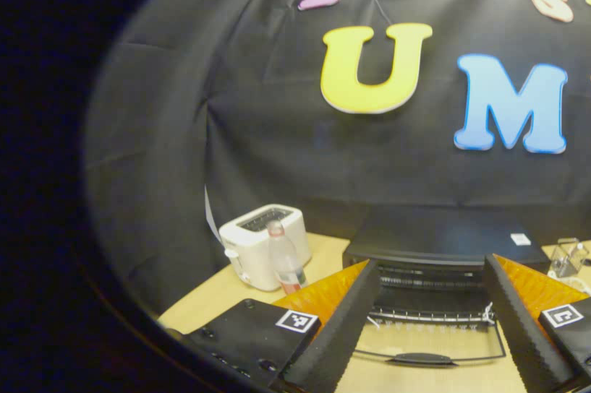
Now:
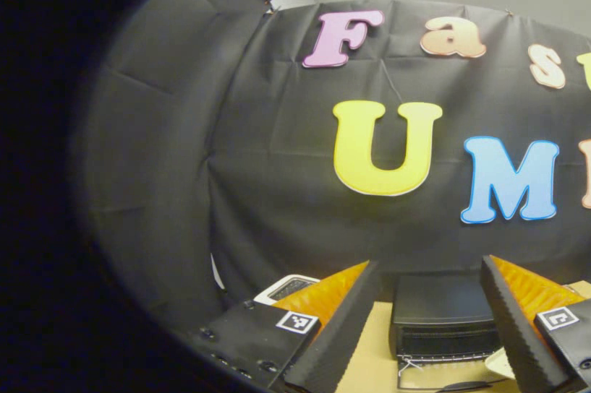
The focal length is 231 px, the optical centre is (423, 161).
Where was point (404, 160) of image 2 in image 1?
[390, 76]
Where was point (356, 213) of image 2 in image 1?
[342, 137]
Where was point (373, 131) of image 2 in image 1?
[361, 52]
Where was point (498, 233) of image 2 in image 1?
[497, 164]
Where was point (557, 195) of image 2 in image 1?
[566, 127]
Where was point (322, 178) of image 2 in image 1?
[310, 103]
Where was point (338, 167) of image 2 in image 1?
[324, 88]
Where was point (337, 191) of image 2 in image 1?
[325, 115]
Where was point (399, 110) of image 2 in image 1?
[388, 31]
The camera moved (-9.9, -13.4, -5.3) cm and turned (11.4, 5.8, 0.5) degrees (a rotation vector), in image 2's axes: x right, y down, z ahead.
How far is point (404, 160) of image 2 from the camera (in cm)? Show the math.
Match in image 1: (390, 76)
Lens distortion: too large to triangulate
Estimated depth ≈ 71.5 cm
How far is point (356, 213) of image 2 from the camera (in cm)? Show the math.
Match in image 1: (342, 137)
Lens distortion: too large to triangulate
Estimated depth ≈ 68.1 cm
